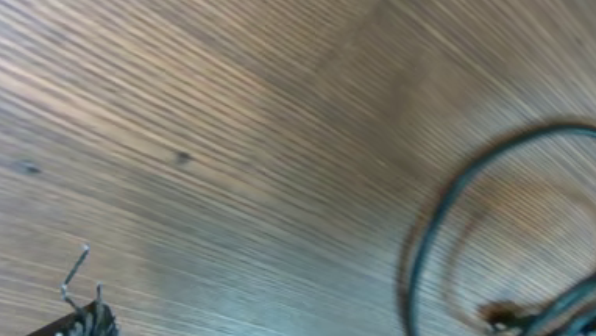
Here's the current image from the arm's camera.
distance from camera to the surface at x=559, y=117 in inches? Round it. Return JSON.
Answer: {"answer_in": 9}
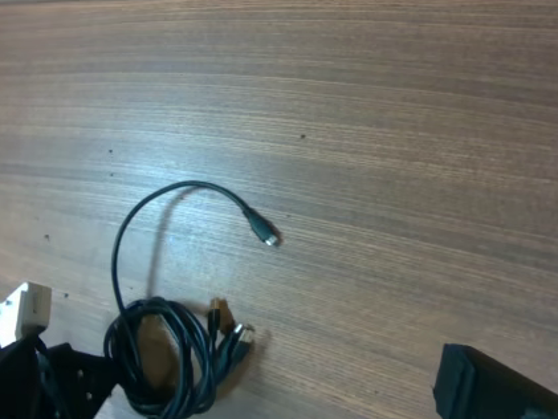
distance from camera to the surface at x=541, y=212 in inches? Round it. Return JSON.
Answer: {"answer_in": 14}
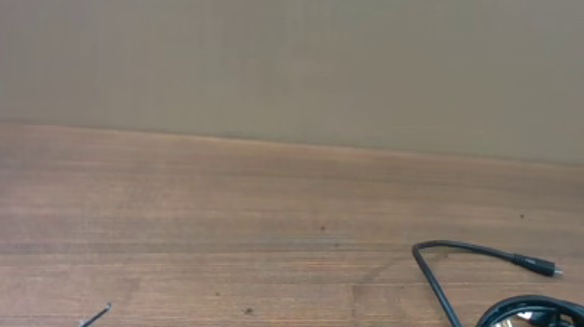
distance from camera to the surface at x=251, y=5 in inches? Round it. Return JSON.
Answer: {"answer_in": 22}
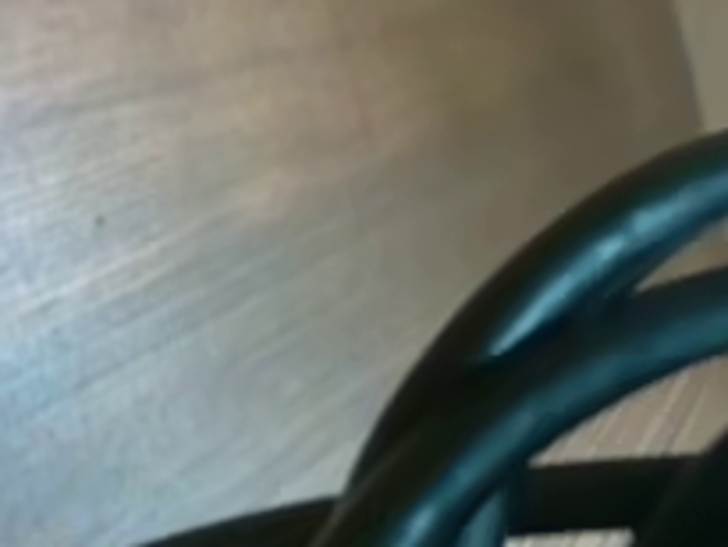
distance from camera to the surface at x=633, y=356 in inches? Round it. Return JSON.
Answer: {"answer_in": 3}
